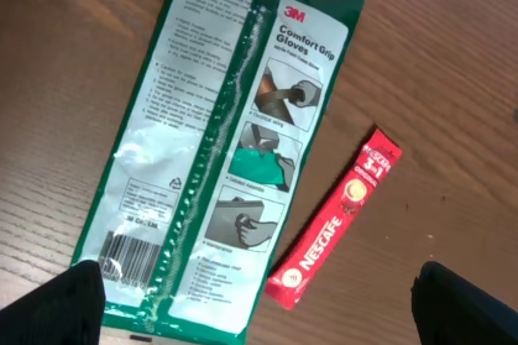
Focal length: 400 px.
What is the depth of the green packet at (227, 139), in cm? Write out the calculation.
Physical size ≈ 13.2 cm
Opposite edges: (128, 105), (303, 166)
Apparent size = sqrt((303 - 128)^2 + (166 - 105)^2) = 185 px
Depth = focal length * physical size / apparent size = 400 * 13.2 / 185 = 28.5 cm
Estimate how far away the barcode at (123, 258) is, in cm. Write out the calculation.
Physical size ≈ 3.6 cm
Opposite edges: (101, 252), (153, 268)
Apparent size = sqrt((153 - 101)^2 + (268 - 252)^2) = 54 px
Depth = focal length * physical size / apparent size = 400 * 3.6 / 54 = 26.7 cm
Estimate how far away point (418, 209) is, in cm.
34.8
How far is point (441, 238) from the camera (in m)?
0.357
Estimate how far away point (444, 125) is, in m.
0.350
